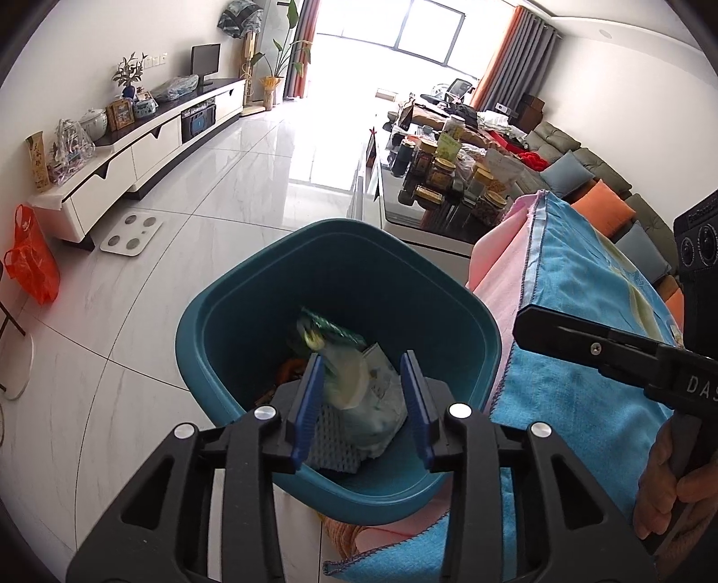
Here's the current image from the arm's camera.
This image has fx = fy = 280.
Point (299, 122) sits 7 feet from the camera.
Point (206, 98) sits 4 feet from the camera.
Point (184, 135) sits 4 feet from the camera.
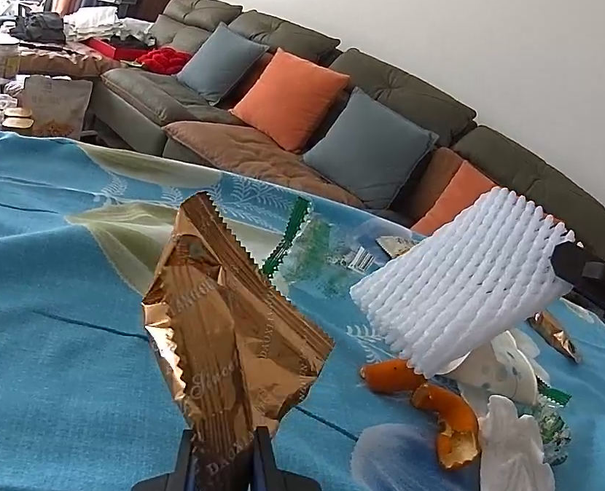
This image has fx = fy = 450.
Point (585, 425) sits 1 foot from the camera.
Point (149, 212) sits 1 foot from the camera.
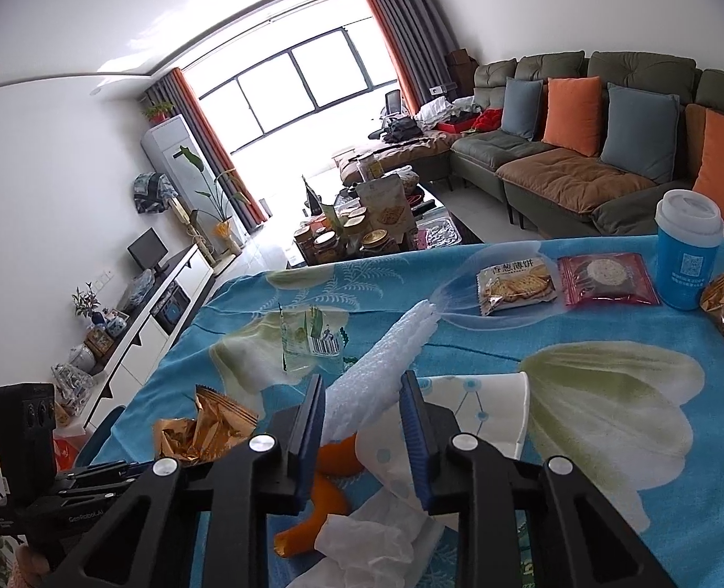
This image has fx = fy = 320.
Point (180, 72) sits 8 feet from the camera.
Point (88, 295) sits 5 feet from the camera.
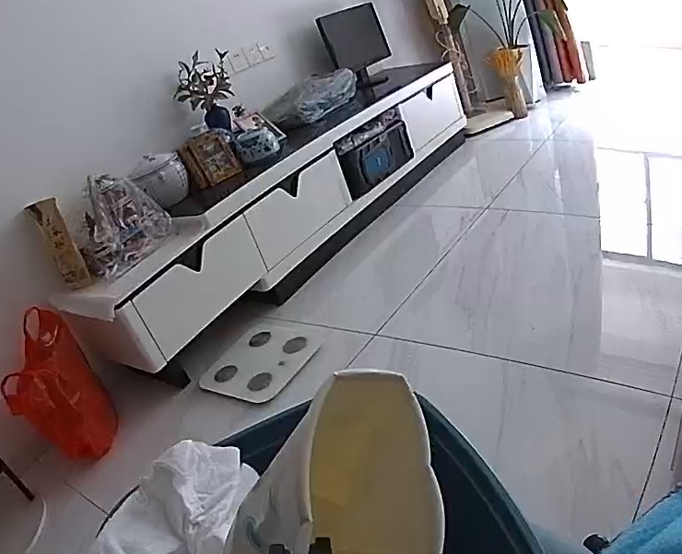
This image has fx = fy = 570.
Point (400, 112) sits 7 feet from the camera.
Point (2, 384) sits 4 feet from the camera.
